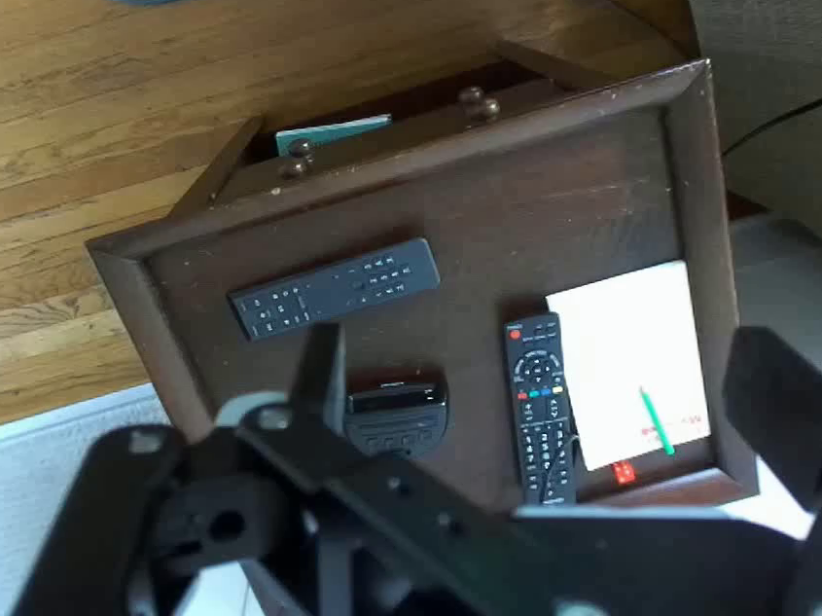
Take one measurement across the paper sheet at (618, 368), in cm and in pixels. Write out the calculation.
True size ~ 12.2 cm
Opposite edges: (567, 380), (698, 350)
Size in pixels = sqrt((698 - 567)**2 + (380 - 350)**2) = 134 px
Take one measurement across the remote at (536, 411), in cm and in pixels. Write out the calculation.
True size ~ 5.2 cm
Opposite edges: (513, 414), (569, 407)
Size in pixels = sqrt((569 - 513)**2 + (414 - 407)**2) = 56 px
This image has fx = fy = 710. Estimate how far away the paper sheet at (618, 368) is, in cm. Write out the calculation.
Depth = focal length * true size / size in pixels = 710 * 12.2 / 134 = 64.6 cm
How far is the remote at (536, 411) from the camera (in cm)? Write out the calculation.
Depth = focal length * true size / size in pixels = 710 * 5.2 / 56 = 65.9 cm
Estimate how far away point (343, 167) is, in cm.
57.0
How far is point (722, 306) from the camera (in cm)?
62.6
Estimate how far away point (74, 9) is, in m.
1.180
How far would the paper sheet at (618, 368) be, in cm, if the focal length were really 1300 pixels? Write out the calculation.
Depth = focal length * true size / size in pixels = 1300 * 12.2 / 134 = 118.4 cm
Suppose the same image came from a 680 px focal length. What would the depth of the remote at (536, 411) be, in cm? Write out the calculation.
Depth = focal length * true size / size in pixels = 680 * 5.2 / 56 = 63.1 cm
